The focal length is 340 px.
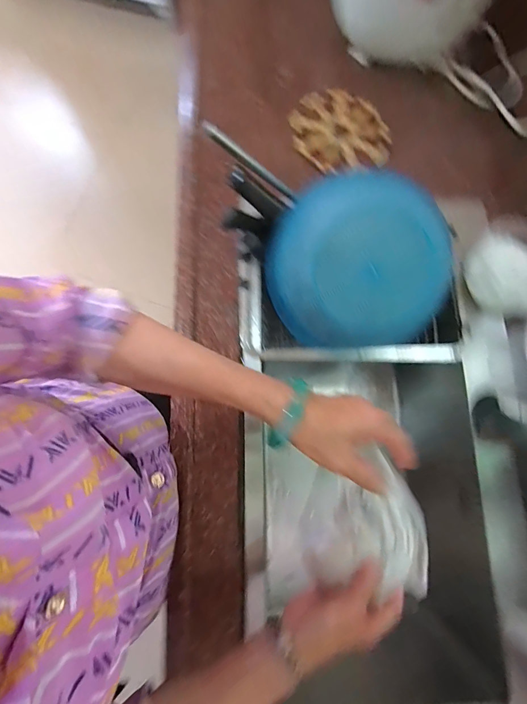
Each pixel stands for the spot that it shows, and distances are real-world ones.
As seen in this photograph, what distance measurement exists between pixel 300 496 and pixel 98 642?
1.609 feet

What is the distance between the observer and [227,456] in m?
0.454

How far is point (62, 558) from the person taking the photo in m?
0.180

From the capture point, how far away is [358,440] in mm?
277

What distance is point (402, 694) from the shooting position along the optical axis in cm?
41.5

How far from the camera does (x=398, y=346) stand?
0.482 meters

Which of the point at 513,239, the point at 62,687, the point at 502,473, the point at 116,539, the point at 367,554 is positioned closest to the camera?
the point at 62,687

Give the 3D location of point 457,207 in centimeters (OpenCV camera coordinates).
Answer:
(30.4, -22.6, 52.5)

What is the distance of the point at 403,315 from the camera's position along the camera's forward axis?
0.450 meters

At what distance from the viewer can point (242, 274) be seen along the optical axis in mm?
494

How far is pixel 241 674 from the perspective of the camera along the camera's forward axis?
306 mm

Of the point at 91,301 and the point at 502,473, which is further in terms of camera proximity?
the point at 502,473

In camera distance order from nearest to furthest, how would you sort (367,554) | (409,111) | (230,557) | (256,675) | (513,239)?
(256,675) < (367,554) < (230,557) < (513,239) < (409,111)

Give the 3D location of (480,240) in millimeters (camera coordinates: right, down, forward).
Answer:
(320, -164, 495)

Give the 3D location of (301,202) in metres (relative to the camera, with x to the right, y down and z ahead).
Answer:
(0.051, -0.197, 0.444)

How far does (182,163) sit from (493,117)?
51.4 centimetres

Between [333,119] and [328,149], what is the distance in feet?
0.190

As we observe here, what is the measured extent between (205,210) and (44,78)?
191.0cm

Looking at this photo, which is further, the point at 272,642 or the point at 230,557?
the point at 230,557

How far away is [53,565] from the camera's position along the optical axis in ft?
0.579

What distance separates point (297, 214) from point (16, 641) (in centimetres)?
45.1

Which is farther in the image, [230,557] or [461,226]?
[461,226]

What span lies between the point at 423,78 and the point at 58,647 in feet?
2.830
